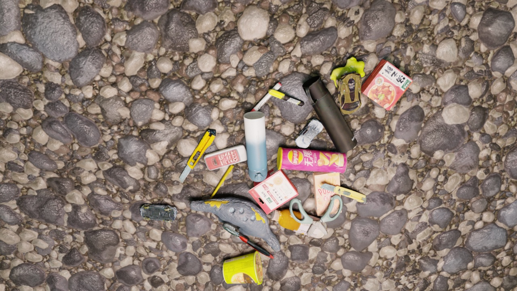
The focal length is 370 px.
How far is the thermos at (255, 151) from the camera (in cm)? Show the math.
Edges: (253, 111), (258, 182)
True size parallel to the image plane ~ 21.7 cm
Apparent size = sqrt((258 - 253)**2 + (182 - 111)**2) = 71 px
Distance = focal length * true size / apparent size = 370 * 21.7 / 71 = 113.1 cm
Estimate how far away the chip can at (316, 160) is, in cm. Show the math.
Edges: (277, 158), (347, 162)
True size parallel to the image plane ~ 22.2 cm
Apparent size = sqrt((347 - 277)**2 + (162 - 158)**2) = 70 px
Distance = focal length * true size / apparent size = 370 * 22.2 / 70 = 117.3 cm
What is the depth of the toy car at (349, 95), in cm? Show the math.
Edges: (350, 72), (350, 113)
True size parallel to the image plane ~ 12.3 cm
Apparent size = 113 - 72 = 41 px
Distance = focal length * true size / apparent size = 370 * 12.3 / 41 = 111.0 cm
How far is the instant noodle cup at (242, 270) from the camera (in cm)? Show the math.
Edges: (222, 267), (262, 268)
True size parallel to the image plane ~ 14.1 cm
Apparent size = sqrt((262 - 222)**2 + (268 - 267)**2) = 40 px
Distance = focal length * true size / apparent size = 370 * 14.1 / 40 = 130.4 cm
